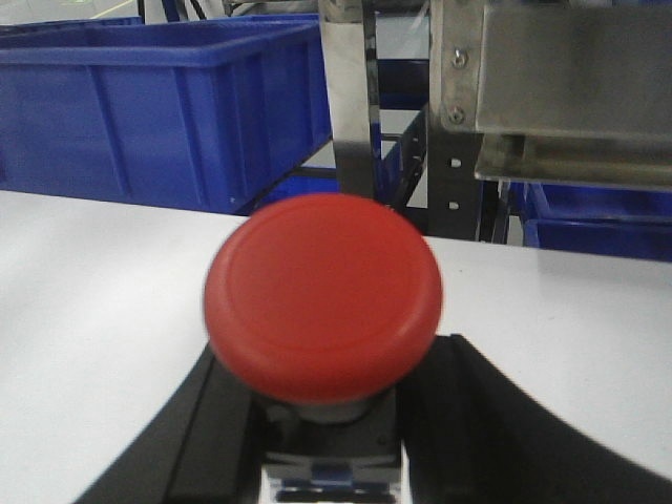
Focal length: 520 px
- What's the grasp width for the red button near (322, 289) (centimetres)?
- Roughly 3.6 cm.
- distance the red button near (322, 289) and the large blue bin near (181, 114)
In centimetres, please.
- Roughly 46.8 cm.
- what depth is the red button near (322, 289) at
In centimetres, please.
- Roughly 7.7 cm.
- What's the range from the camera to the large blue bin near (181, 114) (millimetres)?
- Roughly 503 mm.
